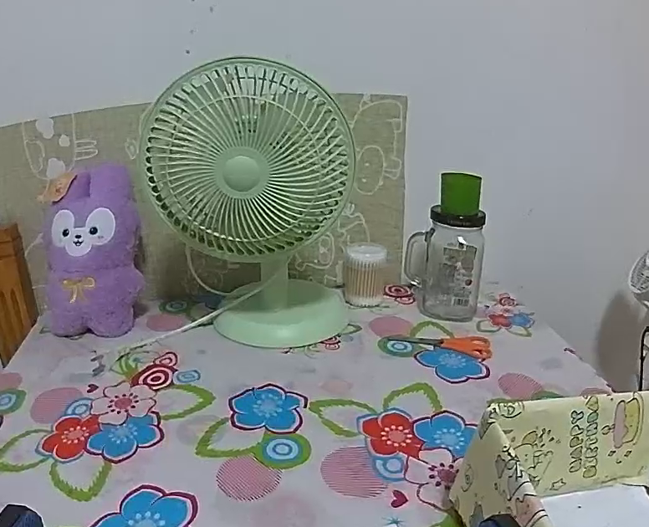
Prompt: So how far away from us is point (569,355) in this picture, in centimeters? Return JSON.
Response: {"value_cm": 58.6}

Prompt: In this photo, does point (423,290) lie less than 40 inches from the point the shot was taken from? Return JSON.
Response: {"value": true}

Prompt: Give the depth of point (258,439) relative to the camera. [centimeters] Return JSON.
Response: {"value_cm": 43.0}

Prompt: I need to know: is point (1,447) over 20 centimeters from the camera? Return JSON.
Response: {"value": true}

